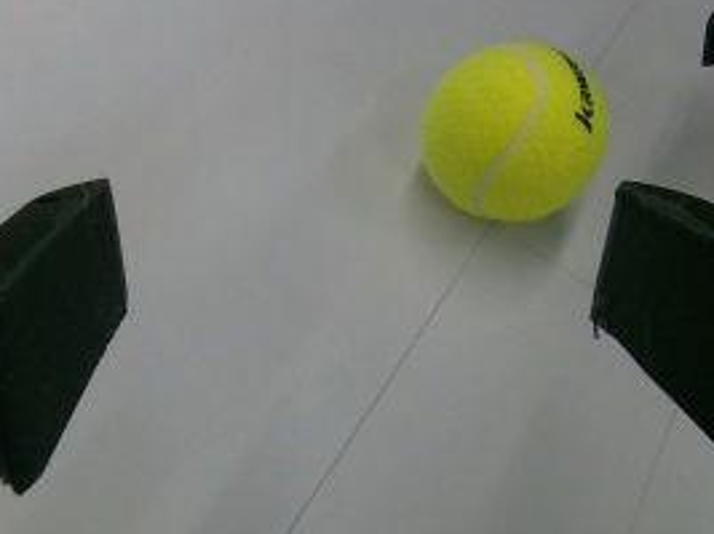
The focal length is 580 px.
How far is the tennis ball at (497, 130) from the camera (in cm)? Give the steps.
Real span ≈ 6.2 cm
Edges: (423, 130), (605, 130)
Apparent span = 605 − 423 = 182 px
Depth = focal length × real span / apparent span = 580 × 6.2 / 182 = 19.8 cm
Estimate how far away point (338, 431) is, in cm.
19.4
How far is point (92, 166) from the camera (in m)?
0.23
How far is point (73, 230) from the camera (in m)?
0.08
